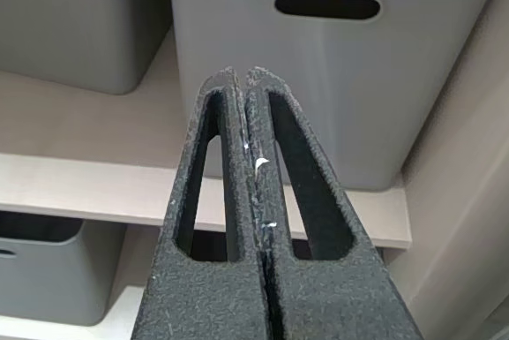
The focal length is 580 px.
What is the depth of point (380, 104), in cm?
52.5
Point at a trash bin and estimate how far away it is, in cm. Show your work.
Location: (336, 1)
Edges: (176, 43), (454, 59)
Size in the image = √((454 − 176)² + (59 − 43)²) = 278 px
Actual size ≈ 23.4 cm
Depth = focal length × actual size / size in the image = 580 × 23.4 / 278 = 48.8 cm
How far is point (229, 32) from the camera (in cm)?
47.7
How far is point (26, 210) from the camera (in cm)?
64.4
